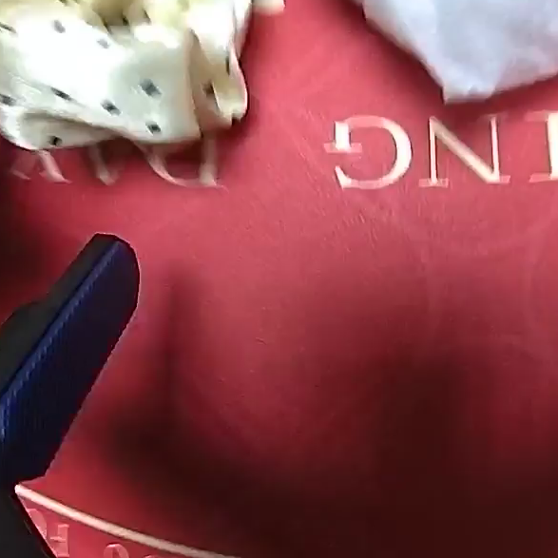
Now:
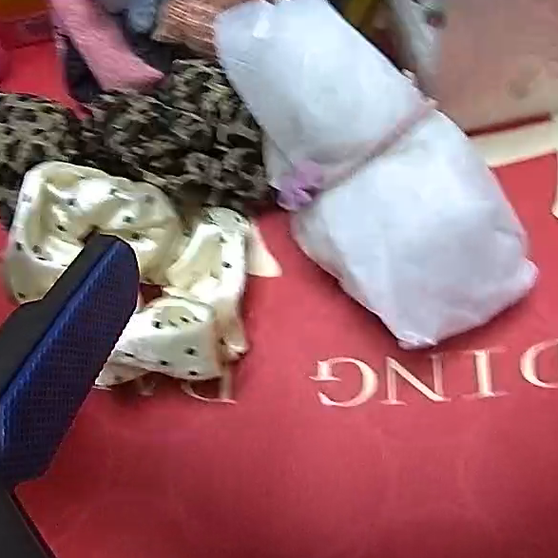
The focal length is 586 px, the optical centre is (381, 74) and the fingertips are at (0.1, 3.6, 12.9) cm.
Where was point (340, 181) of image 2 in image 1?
out of view
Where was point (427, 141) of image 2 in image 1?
out of view
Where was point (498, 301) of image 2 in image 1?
out of view
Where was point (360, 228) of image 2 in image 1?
out of view
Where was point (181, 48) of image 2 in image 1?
out of view
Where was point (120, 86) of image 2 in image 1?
out of view
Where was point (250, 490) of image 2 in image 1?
[245, 308]
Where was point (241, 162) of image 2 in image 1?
out of view
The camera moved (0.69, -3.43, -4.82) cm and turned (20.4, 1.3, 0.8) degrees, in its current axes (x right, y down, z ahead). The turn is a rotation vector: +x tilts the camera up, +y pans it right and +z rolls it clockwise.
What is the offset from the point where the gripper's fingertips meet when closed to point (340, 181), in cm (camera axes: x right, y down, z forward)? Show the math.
In image 1: out of view, so can't triangulate
Depth by eye ≈ 16.9 cm
Right of the camera = (x - centre x) * depth / focal length = (340 - 381) * 16.9 / 586 = -1.2 cm
Down from the camera = (y - centre y) * depth / focal length = (181 - 74) * 16.9 / 586 = 3.1 cm
Offset = (right, down, depth) - fingertips = (-1.2, 3.1, 16.9) - (0.1, 3.6, 12.9) = (-1.3, -0.5, 4.0) cm
If I closed now, would that point be between the fingertips? no
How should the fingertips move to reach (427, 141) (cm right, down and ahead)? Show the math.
In image 1: out of view, so can't triangulate
Depth by eye ≈ 17.3 cm
Right of the camera = (x - centre x) * depth / focal length = (427 - 381) * 17.3 / 586 = 1.4 cm
Down from the camera = (y - centre y) * depth / focal length = (141 - 74) * 17.3 / 586 = 2.0 cm
Offset = (right, down, depth) - fingertips = (1.4, 2.0, 17.3) - (0.1, 3.6, 12.9) = (1.3, -1.6, 4.4) cm
If I closed now, would that point be between the fingertips? no
